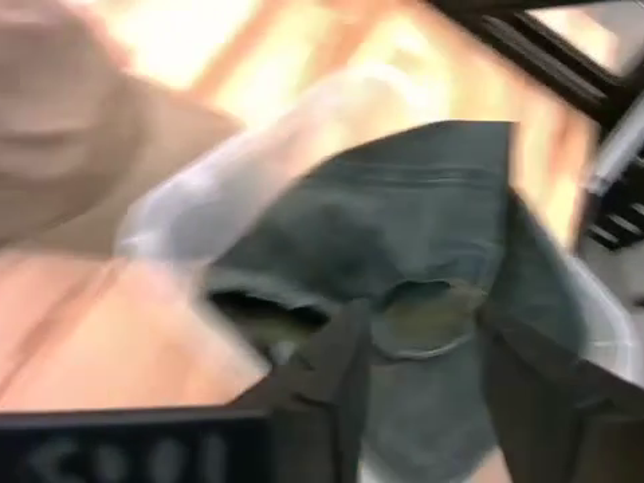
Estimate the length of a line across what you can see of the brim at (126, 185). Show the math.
True size: about 14.0 cm
Endpoints: (79, 251), (190, 99)
Size in pixels = sqrt((190 - 79)^2 + (251 - 99)^2) = 188 px
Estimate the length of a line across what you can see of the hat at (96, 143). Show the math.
True size: about 14.4 cm
Endpoints: (96, 36), (96, 252)
Size in pixels = 252 - 36 = 216 px
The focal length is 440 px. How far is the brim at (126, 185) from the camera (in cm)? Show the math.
Depth = focal length * true size / size in pixels = 440 * 14.0 / 188 = 32.8 cm
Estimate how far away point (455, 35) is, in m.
0.506
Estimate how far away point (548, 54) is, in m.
0.527
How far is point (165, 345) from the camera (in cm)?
30.6
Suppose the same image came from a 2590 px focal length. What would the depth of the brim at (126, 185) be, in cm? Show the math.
Depth = focal length * true size / size in pixels = 2590 * 14.0 / 188 = 192.9 cm
